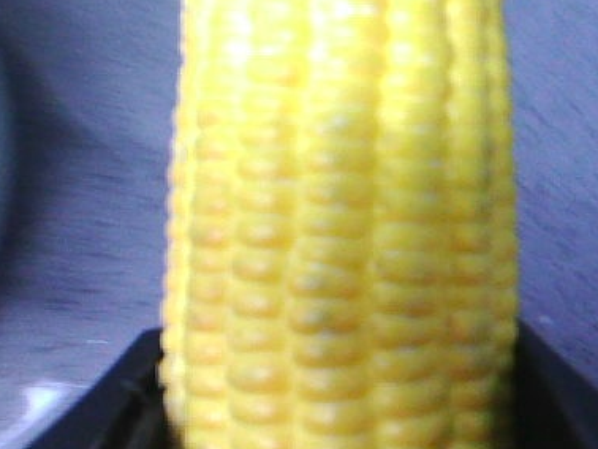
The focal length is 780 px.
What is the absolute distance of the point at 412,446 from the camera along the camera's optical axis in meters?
0.085

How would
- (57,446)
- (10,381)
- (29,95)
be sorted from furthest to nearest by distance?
(29,95) > (10,381) > (57,446)

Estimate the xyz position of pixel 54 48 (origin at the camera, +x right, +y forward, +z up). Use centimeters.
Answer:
(-10.8, 34.4, 7.8)

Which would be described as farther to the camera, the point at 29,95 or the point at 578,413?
the point at 29,95

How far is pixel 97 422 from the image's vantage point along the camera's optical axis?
0.270 feet

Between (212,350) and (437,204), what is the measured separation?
0.029 metres

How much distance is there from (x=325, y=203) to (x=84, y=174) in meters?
0.265

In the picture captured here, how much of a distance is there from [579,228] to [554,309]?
35 millimetres

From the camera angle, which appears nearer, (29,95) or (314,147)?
(314,147)

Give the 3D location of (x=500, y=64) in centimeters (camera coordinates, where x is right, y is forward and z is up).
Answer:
(2.5, 9.4, 2.0)

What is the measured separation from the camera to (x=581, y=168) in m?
0.322

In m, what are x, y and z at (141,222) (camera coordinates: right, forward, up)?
(-0.065, 0.325, 0.001)

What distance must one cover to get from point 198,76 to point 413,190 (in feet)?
0.091

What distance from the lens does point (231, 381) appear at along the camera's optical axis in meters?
0.085

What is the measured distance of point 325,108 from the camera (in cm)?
8.3

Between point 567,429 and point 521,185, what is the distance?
25.2 centimetres

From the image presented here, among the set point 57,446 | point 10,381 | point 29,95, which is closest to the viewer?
point 57,446

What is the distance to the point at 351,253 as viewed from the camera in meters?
0.083

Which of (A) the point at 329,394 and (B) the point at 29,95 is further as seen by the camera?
(B) the point at 29,95

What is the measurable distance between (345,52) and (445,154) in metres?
0.016

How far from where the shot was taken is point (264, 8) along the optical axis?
85 mm

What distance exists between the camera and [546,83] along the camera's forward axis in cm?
33.1

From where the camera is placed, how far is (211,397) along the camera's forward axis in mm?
86
